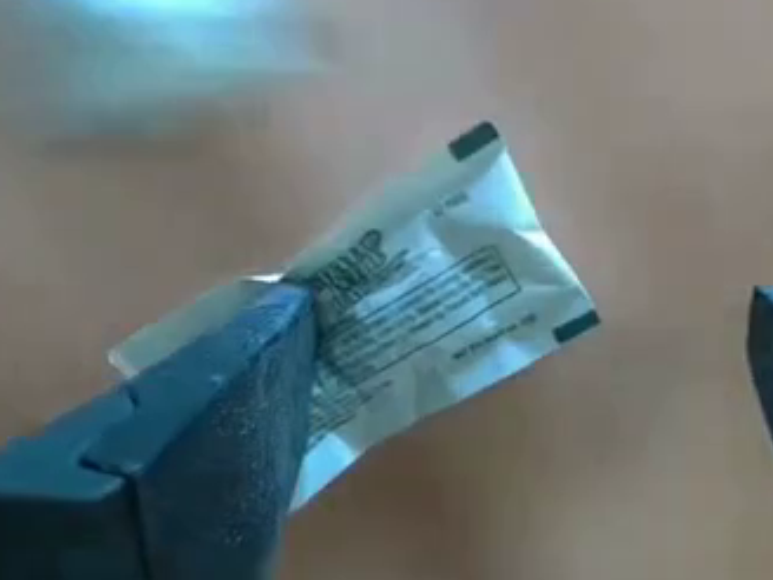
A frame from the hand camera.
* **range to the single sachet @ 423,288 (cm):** 9.2
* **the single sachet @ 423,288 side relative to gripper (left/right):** left
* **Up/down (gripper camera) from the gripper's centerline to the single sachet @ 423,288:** up
